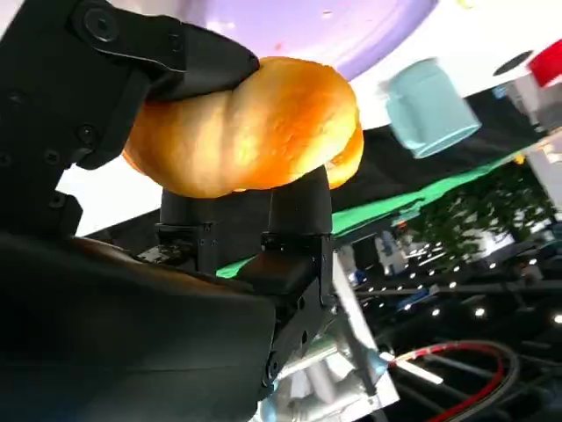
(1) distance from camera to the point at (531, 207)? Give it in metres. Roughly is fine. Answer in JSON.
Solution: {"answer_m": 3.39}
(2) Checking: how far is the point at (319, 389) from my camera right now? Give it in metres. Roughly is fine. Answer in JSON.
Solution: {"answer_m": 1.55}
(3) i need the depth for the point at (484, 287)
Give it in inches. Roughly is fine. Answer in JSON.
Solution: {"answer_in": 190}
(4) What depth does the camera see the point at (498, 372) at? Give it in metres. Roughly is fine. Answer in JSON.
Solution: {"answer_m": 4.17}
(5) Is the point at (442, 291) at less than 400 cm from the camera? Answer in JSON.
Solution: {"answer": false}
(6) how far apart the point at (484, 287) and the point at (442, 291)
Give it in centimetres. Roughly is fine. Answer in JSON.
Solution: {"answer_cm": 57}
